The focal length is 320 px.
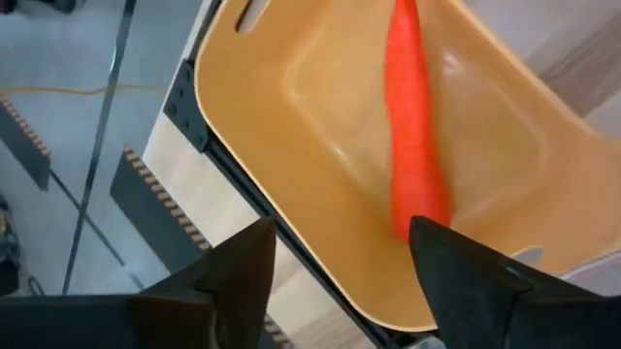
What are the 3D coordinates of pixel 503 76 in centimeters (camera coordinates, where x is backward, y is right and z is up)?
(-18.0, 11.0, 5.9)

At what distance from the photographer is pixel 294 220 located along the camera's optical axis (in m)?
0.200

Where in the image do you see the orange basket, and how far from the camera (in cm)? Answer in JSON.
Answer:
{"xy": [320, 107], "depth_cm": 24.5}

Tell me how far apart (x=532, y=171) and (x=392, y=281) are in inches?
4.23

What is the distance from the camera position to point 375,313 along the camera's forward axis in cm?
18.3

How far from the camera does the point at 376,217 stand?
0.236 m

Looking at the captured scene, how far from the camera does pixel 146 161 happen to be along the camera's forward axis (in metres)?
0.386

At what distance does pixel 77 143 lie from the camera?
2202mm

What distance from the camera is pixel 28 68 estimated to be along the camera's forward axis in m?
2.235

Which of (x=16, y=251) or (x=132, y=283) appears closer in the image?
(x=132, y=283)

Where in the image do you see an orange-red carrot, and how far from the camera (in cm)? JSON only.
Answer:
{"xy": [412, 126], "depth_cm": 18.9}

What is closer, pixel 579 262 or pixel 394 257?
pixel 579 262

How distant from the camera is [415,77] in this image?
0.176m

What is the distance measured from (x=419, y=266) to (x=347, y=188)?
144 mm

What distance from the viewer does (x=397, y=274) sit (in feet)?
0.673

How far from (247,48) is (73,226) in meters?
3.087

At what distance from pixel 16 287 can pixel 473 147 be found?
187.09 inches

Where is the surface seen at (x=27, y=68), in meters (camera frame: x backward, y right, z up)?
(-2.242, -2.057, 0.795)

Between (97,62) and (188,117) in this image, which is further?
(97,62)
